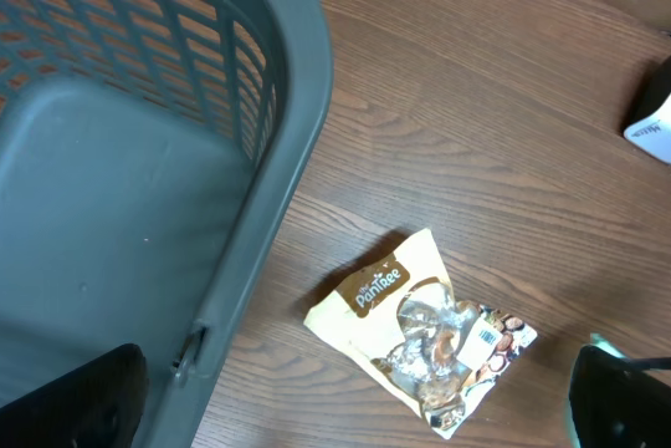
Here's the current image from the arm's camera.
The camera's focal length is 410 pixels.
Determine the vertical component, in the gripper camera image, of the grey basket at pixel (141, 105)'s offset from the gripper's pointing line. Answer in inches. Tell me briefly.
0.2 inches up relative to the gripper axis.
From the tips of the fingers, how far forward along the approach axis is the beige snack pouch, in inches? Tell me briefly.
Approx. 10.2 inches.
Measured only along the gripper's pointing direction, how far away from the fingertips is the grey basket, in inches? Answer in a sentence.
That'd be 12.9 inches.
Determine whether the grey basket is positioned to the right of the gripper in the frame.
Nope
